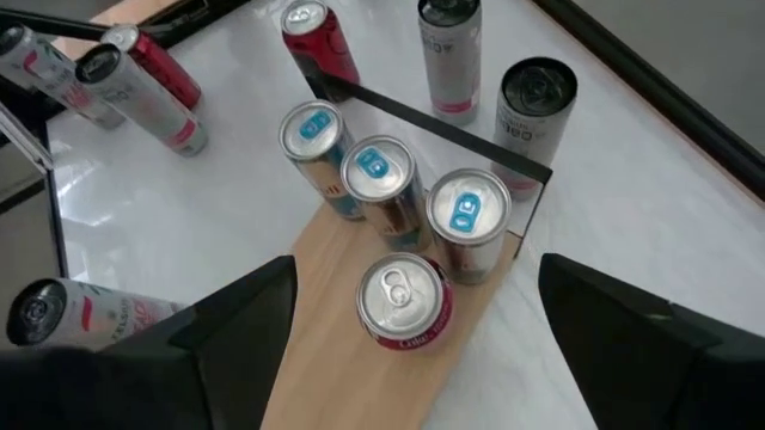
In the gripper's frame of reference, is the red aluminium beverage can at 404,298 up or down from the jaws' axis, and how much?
down by 7.7 cm
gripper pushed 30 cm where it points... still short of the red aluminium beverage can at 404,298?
no
